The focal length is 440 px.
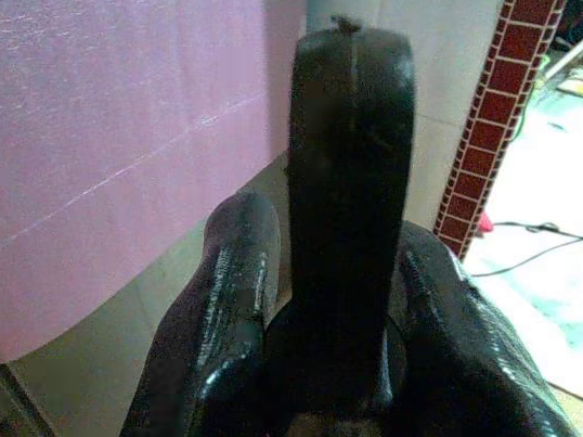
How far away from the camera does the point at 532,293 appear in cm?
107.4

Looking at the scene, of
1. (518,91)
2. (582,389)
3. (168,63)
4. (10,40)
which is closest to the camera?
(10,40)

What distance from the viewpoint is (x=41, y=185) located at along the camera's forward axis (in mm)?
361

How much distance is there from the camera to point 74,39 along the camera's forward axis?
344 mm

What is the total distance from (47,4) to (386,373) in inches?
14.39

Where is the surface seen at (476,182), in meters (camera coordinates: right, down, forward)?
(0.321, -0.062, 0.762)

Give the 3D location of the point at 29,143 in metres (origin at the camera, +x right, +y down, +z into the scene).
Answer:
(-0.204, -0.058, 0.341)

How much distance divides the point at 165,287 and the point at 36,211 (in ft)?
0.77

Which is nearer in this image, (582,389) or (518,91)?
(518,91)

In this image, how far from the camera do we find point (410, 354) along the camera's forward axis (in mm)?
66

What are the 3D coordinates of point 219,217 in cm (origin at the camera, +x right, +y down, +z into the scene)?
(-1.4, 0.0, 8.8)

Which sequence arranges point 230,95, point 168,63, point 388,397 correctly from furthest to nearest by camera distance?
1. point 230,95
2. point 168,63
3. point 388,397

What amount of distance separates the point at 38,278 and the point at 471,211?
685mm

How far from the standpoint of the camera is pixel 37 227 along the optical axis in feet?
1.22

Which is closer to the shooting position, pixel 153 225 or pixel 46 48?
pixel 46 48

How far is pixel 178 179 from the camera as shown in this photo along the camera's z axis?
1.697 feet

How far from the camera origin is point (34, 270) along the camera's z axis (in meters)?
0.38

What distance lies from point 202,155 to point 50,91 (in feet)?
0.72

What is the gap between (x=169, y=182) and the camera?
50.5cm

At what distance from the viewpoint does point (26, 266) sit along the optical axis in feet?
1.23

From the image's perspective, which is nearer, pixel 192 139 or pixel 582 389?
pixel 192 139

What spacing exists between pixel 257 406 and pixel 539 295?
118.2 centimetres

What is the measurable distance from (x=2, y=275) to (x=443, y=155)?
0.67 meters
